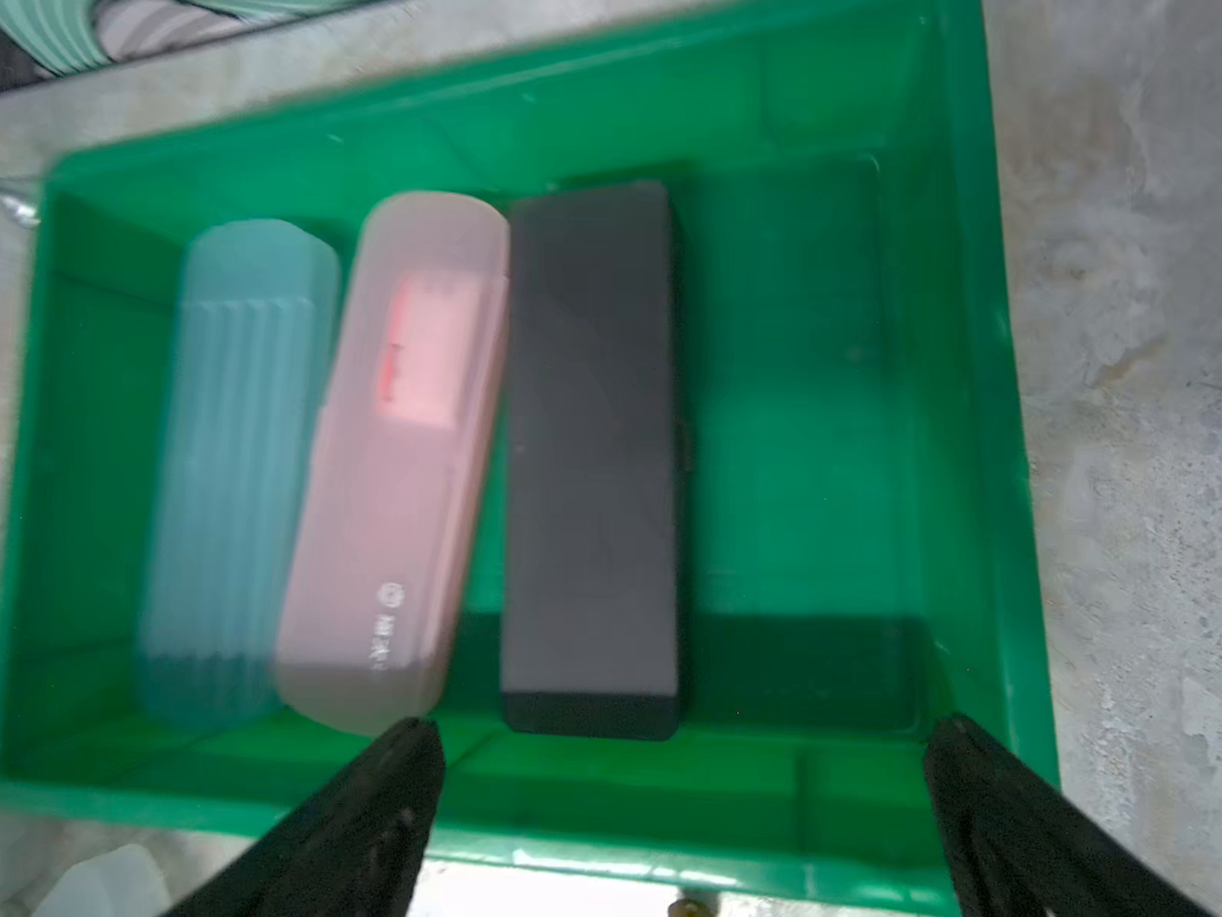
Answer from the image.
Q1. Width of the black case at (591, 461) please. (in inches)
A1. 2.7 in

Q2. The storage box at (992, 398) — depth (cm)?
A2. 13.1 cm

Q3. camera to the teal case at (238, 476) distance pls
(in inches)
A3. 9.5 in

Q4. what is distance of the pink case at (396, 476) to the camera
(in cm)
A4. 22.2 cm

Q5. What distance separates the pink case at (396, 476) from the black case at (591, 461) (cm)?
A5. 9.4 cm

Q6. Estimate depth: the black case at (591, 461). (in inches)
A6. 7.6 in

